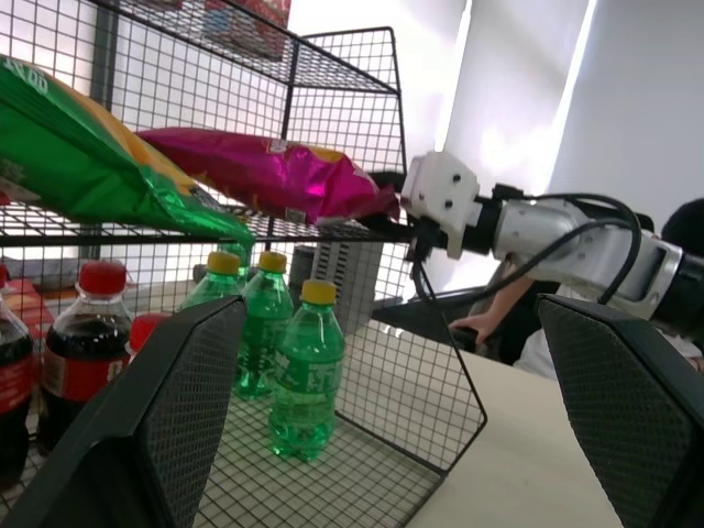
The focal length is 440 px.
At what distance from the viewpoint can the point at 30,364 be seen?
277 millimetres

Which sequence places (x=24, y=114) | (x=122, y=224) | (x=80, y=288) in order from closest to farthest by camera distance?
(x=24, y=114)
(x=122, y=224)
(x=80, y=288)

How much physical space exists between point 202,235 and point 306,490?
0.243 metres

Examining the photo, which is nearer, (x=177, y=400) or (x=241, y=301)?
(x=177, y=400)

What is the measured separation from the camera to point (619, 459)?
0.235 ft

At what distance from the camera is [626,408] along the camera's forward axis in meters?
0.070

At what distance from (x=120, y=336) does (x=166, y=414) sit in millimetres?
278

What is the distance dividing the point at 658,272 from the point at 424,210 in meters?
0.170

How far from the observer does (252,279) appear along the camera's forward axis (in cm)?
43.7

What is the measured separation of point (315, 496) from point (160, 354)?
0.320 metres

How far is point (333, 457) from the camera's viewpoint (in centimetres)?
39.2

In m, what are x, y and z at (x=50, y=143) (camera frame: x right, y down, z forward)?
(-0.106, -0.044, 0.150)

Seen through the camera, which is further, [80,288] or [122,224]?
[80,288]

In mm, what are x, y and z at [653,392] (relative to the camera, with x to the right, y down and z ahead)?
(45, 19, 64)

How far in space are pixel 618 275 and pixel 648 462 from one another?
0.890 ft

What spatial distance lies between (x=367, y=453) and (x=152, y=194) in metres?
0.323

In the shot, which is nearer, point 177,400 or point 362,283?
point 177,400

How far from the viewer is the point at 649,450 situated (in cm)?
6.5

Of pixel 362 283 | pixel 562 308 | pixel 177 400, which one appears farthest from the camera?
pixel 362 283

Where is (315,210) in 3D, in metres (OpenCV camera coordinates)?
(-0.025, -0.040, 0.302)

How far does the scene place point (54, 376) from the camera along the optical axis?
0.290 meters

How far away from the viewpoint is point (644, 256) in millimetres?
303

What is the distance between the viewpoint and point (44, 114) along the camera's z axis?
14.5cm
